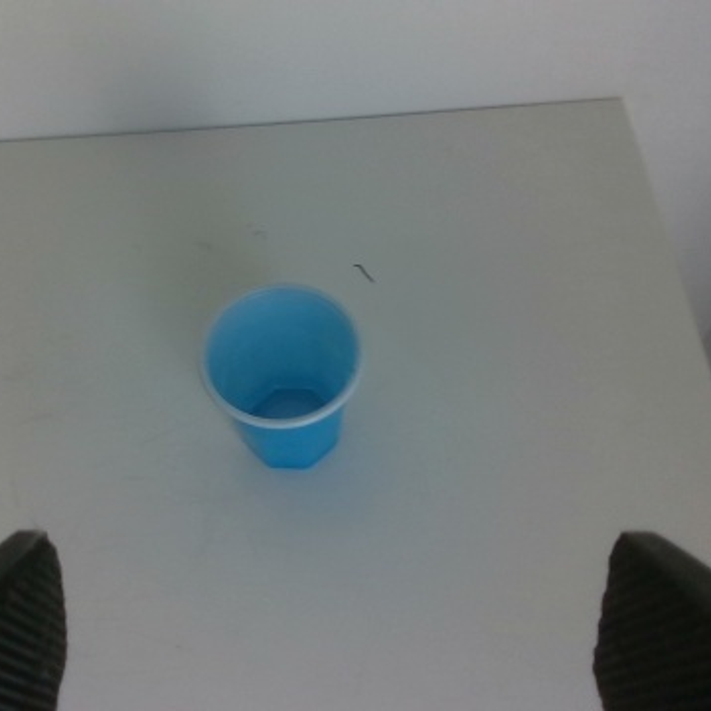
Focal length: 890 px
[INFO] forward gripper travel left to the cup: 0.31 metres
[INFO] required lateral move for the cup: Left
